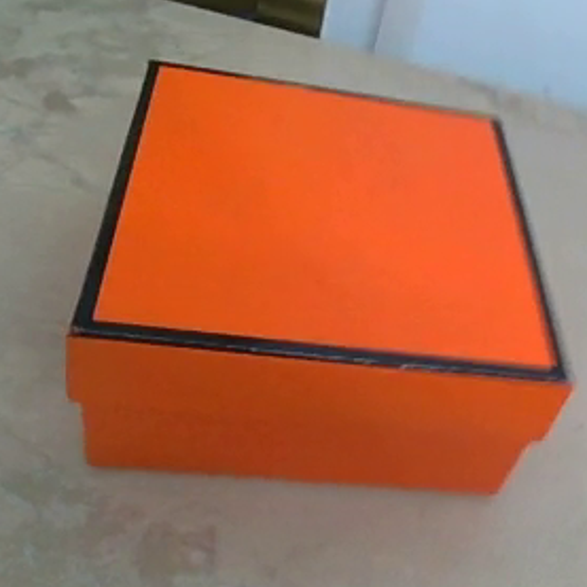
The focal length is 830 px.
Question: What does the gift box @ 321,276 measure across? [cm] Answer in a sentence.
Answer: Side to side, the width of the gift box @ 321,276 is about 14.5 centimetres.

